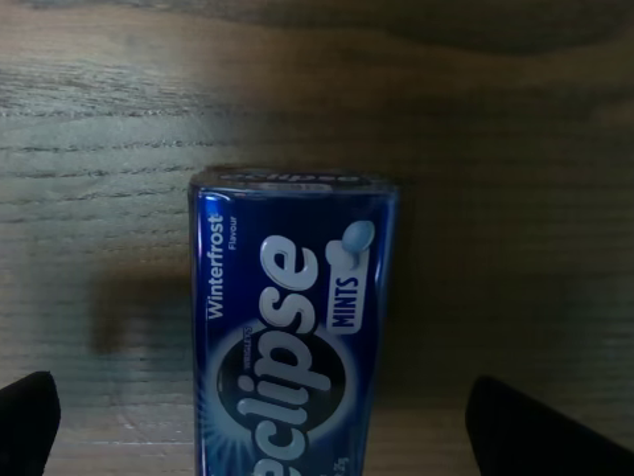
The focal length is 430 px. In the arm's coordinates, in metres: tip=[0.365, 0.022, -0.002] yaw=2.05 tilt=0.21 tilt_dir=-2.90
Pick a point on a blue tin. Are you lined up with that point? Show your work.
Blue tin: pixel (295, 329)
Where the gripper would land: (266, 374)
Gap right in the picture ≈ 0.004 m
Gap up in the picture ≈ 0.017 m
Picture right, in the arm's axes = (cos(yaw), sin(yaw)) = (cos(2.05), sin(2.05)) = (-0.461, 0.887)
Picture up, in the arm's axes = (-sin(yaw), cos(yaw)) = (-0.887, -0.461)
Move = gap right * picture right + gap up * picture up = 0.004 * (-0.461, 0.887) + 0.017 * (-0.887, -0.461) = (-0.017, -0.004) m
Goal = tip + move = (0.365, 0.022) + (-0.017, -0.004) = (0.348, 0.018) m
Length of the move = sqrt((-0.017)^2 + (-0.004)^2) = 0.017 m
Lined up (within 0.02 m)? 0.017 < 0.02, so yes
